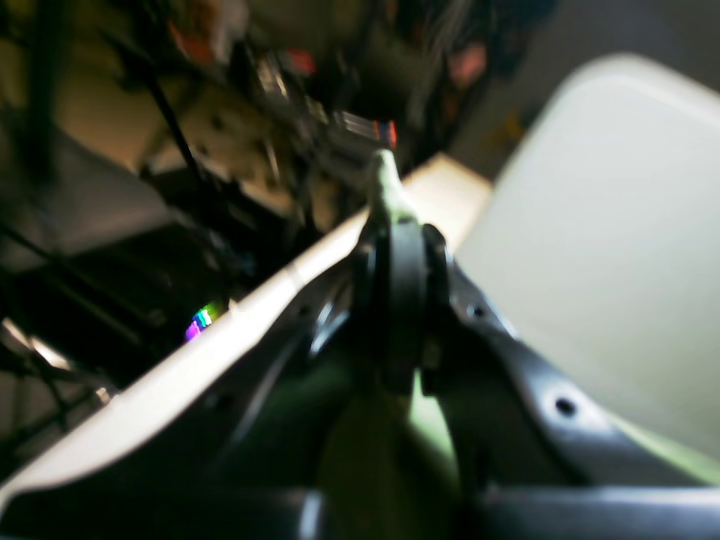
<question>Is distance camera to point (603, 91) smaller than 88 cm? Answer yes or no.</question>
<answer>yes</answer>
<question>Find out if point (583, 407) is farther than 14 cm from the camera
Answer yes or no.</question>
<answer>no</answer>
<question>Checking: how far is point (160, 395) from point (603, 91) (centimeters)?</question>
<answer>about 60.0 cm</answer>
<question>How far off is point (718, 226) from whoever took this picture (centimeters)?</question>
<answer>about 43.4 cm</answer>
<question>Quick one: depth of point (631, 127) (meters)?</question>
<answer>about 0.440 m</answer>
